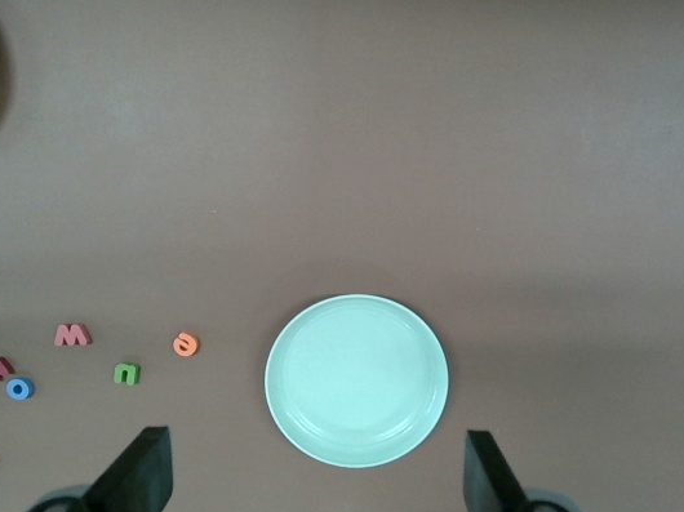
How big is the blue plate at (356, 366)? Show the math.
Actual size ~ 19.9 cm
Edge pixels: (265, 381), (447, 381)
Size in pixels = 447 - 265 = 182 px
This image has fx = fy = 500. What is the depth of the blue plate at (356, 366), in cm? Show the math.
Depth = focal length * actual size / size in pixels = 500 * 19.9 / 182 = 54.7 cm
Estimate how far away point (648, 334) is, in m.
0.557
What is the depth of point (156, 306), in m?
0.555
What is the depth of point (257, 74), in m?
0.516
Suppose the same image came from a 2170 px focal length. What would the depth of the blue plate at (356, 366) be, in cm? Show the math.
Depth = focal length * actual size / size in pixels = 2170 * 19.9 / 182 = 237.3 cm
